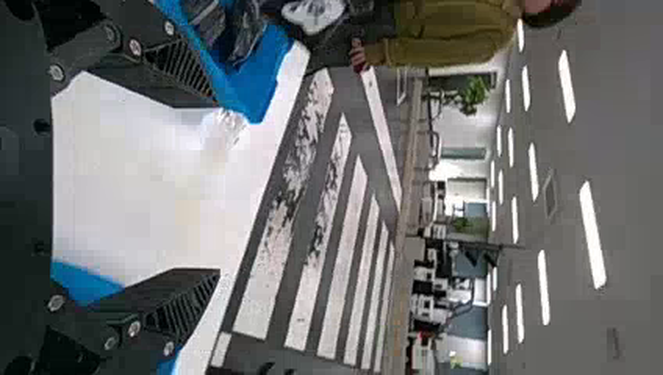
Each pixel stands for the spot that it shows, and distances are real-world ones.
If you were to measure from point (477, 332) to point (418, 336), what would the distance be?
2.270 meters

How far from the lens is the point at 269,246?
2259 mm

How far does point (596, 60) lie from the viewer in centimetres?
436.0

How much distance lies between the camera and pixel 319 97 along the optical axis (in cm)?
294.7

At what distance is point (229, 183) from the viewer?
2.063ft

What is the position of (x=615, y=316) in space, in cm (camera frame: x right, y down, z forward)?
(286.7, 134.7, 346.9)

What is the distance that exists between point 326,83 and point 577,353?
181.14 inches

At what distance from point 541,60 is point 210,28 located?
7643 mm

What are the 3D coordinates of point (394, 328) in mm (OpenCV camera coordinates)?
(1161, 2870, 6780)

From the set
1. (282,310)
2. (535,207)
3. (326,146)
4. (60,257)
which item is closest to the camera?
(60,257)

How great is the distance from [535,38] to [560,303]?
5.084 meters

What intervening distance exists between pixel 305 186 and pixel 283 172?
0.382m

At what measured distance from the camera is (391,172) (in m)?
6.067

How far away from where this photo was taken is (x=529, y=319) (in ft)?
21.305

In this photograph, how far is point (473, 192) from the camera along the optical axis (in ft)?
28.753

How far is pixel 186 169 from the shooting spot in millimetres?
532

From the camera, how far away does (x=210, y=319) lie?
0.591 m

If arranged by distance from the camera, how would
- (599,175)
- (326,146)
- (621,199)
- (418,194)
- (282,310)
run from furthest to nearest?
(418,194) > (599,175) > (621,199) > (326,146) > (282,310)

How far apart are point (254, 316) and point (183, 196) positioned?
1798 millimetres

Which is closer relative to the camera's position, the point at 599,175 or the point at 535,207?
the point at 599,175

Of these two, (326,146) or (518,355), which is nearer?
(326,146)

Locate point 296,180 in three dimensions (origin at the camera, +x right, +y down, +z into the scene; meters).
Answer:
(-0.308, -0.041, 2.593)

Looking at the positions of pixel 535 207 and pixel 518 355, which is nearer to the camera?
pixel 535 207
